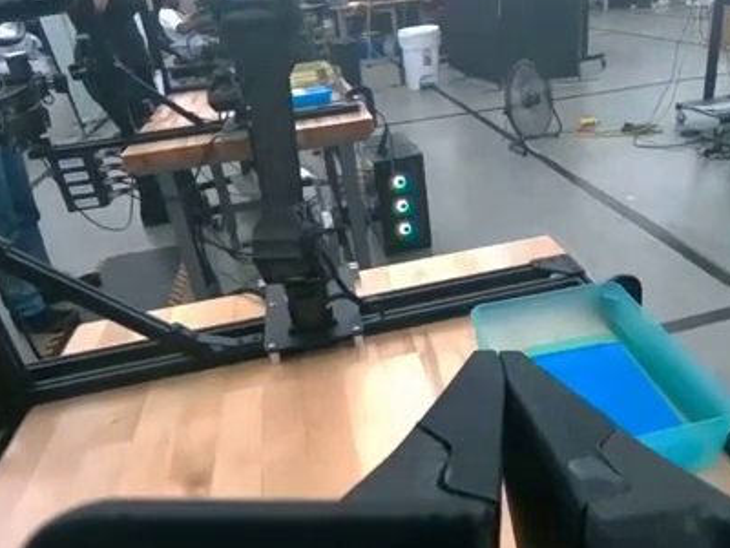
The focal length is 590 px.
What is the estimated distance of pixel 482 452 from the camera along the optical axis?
0.07m

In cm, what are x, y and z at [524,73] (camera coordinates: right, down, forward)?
(121.7, -151.7, 436.1)

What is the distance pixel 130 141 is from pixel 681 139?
12.027 ft

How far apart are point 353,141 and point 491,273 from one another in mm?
1225

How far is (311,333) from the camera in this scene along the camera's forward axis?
0.79 m

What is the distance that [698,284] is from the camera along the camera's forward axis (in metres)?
2.31

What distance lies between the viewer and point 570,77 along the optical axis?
5.48 metres

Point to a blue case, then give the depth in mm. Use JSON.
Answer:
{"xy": [604, 380], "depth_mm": 613}

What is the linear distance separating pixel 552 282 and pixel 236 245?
2.43m

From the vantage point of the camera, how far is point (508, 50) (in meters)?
5.24

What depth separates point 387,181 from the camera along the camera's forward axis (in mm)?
2867

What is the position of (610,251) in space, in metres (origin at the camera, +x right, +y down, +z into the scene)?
(1.175, -0.110, 2.690)

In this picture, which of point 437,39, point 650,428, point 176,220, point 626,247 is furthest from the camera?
point 437,39

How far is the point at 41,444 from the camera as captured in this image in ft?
2.33

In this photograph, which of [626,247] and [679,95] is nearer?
[626,247]

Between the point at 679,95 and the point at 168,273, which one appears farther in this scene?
the point at 679,95

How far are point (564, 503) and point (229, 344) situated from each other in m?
0.75

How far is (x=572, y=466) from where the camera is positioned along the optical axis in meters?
0.06
